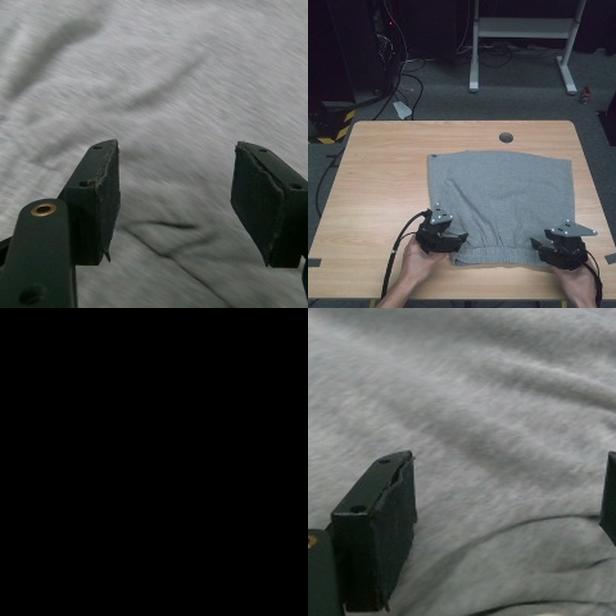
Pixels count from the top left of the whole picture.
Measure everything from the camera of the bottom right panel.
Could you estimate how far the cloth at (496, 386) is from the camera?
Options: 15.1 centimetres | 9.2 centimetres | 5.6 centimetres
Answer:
15.1 centimetres
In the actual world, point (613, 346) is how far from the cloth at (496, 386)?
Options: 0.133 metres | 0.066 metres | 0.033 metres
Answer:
0.066 metres
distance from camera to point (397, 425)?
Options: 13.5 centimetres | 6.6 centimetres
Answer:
13.5 centimetres
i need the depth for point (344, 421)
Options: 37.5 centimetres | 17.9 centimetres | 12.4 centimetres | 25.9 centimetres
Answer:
12.4 centimetres
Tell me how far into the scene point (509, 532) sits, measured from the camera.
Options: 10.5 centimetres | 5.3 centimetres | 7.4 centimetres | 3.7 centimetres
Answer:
10.5 centimetres
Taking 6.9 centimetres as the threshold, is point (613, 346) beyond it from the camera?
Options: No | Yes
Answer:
Yes
